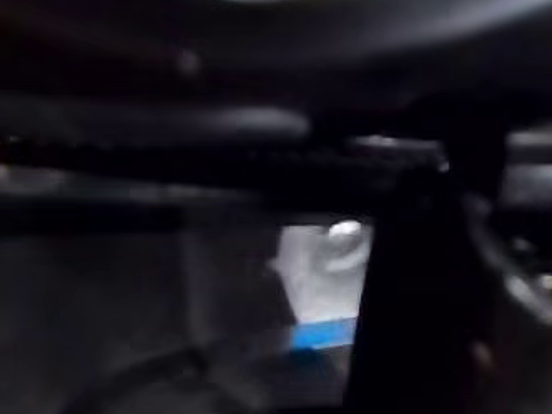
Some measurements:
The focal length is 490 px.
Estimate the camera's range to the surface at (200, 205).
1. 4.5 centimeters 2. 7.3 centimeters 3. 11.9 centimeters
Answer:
2. 7.3 centimeters
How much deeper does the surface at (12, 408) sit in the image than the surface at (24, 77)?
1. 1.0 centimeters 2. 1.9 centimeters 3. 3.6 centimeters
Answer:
3. 3.6 centimeters
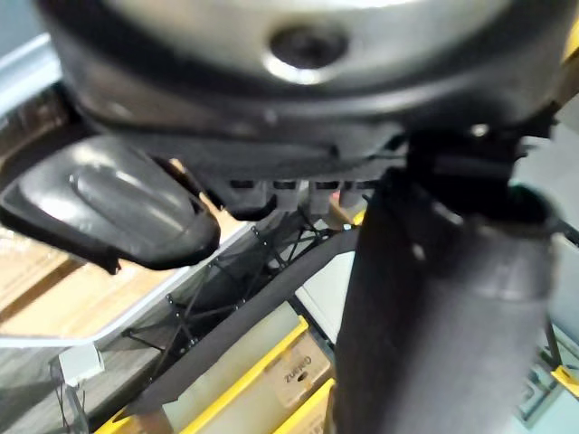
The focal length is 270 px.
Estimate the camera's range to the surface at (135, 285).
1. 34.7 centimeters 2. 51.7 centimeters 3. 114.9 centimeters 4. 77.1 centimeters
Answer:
2. 51.7 centimeters
